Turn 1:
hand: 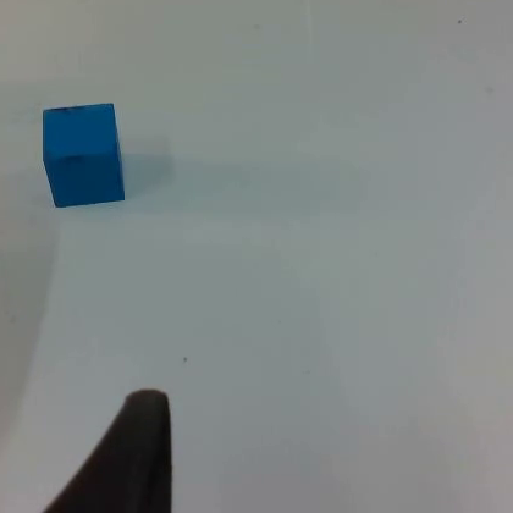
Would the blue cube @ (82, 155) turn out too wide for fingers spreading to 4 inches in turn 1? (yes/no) no
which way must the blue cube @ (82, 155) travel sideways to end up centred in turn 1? right
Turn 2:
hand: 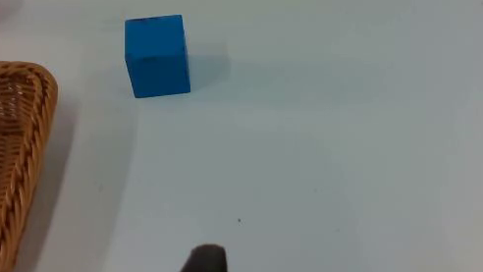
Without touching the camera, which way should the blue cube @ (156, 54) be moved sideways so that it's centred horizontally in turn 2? right
